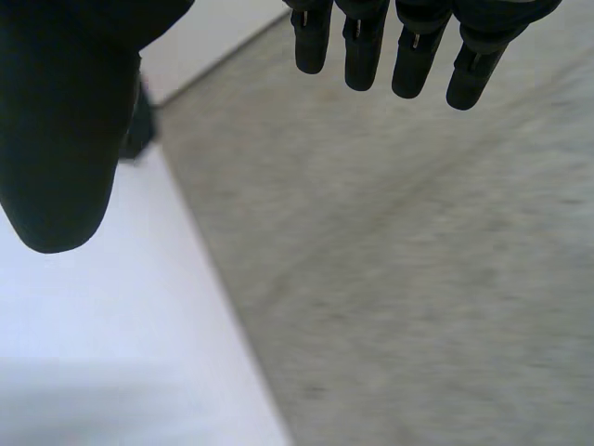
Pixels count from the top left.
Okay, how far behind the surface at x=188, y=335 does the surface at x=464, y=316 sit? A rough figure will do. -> The surface at x=464, y=316 is 7 cm farther back.
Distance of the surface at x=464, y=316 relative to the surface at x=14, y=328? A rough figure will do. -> Roughly 55 cm.
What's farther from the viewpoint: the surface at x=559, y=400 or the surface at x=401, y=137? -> the surface at x=401, y=137
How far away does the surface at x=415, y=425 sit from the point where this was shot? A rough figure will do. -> 52 cm, roughly.
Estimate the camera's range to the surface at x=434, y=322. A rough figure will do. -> I'd say 56 cm.
